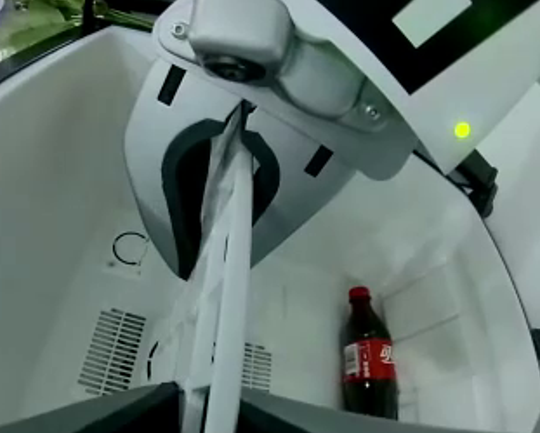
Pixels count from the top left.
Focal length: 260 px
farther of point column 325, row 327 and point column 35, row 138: point column 325, row 327
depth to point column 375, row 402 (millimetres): 253
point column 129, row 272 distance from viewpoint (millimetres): 254
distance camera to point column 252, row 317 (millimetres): 296
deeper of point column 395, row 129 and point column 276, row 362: point column 276, row 362
